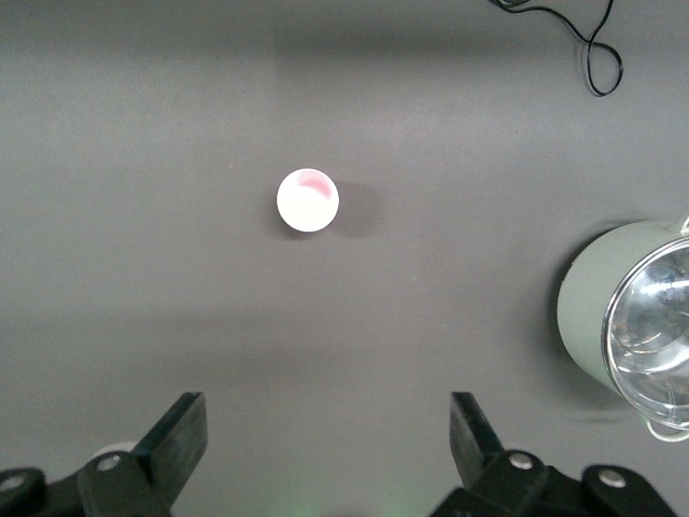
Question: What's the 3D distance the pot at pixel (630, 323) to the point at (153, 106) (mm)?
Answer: 747

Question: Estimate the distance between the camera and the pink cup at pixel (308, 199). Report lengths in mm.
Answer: 574

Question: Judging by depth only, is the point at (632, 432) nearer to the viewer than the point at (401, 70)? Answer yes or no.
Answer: no

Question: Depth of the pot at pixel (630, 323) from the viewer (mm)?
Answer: 606

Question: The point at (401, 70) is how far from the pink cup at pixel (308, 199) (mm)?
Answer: 216

